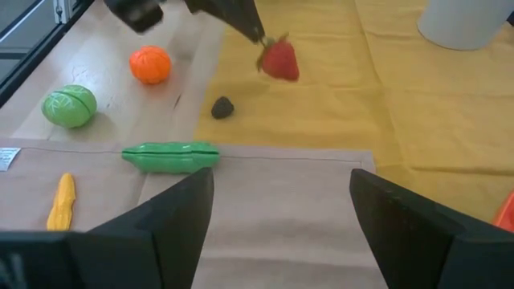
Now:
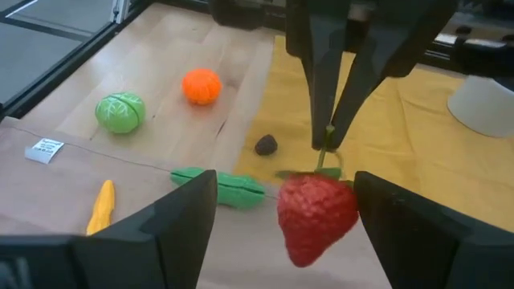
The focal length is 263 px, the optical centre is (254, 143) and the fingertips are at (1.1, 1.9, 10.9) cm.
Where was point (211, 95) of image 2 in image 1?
[161, 71]
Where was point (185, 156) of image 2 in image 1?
[142, 135]
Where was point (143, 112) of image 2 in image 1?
[92, 102]
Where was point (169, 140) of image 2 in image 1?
[125, 123]
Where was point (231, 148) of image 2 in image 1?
[189, 119]
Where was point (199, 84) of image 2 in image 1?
[145, 62]
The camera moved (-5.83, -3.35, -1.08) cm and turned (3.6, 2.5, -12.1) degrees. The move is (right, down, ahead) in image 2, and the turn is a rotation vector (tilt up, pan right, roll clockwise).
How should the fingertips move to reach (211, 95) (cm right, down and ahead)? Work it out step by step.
Same point in image 1: (161, 71)
Lens distortion: small
Corrected for the turn = (161, 71) rotated by (-3.6, -2.5, 12.1) degrees = (165, 68)
Disparity in x = 165 − 211 = -46 px
Pixels from centre = 165 − 254 = -89 px
Depth = (focal length × move right − pixels from centre × move ahead) ÷ disparity = (263 × (-5.83) − (-89) × (-1.08)) ÷ (-46) = (-1533.29 − 96.12) ÷ (-46) = -1629.41 ÷ (-46) = 35.4 cm
Right of the camera = (x − centre x) × depth ÷ focal length = (211 − 254) × 35.4 ÷ 263 = -5.8 cm
Down from the camera = (y − centre y) × depth ÷ focal length = (95 − 143) × 35.4 ÷ 263 = -6.5 cm
From the fingertips = (right, down, depth) − fingertips = (-5.8, -6.5, 35.4) − (1.1, 1.9, 10.9) = (-6.9, -8.4, 24.5) cm
If I closed now, would that point be between the fingertips? no
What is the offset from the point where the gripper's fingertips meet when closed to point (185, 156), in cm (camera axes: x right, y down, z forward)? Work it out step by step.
Same point in image 1: (142, 135)
Lens distortion: small
Corrected for the turn = (142, 135) rotated by (-3.6, -2.5, 12.1) degrees = (131, 126)
Disparity in x = 131 − 185 = -54 px
Pixels from centre = 131 − 254 = -123 px
Depth = (focal length × move right − pixels from centre × move ahead) ÷ disparity = (263 × (-5.83) − (-123) × (-1.08)) ÷ (-54) = (-1533.29 − 132.84) ÷ (-54) = -1666.13 ÷ (-54) = 30.9 cm
Right of the camera = (x − centre x) × depth ÷ focal length = (185 − 254) × 30.9 ÷ 263 = -8.1 cm
Down from the camera = (y − centre y) × depth ÷ focal length = (156 − 143) × 30.9 ÷ 263 = 1.5 cm
From the fingertips = (right, down, depth) − fingertips = (-8.1, 1.5, 30.9) − (1.1, 1.9, 10.9) = (-9.2, -0.4, 20.0) cm
If I closed now, would that point be between the fingertips? no
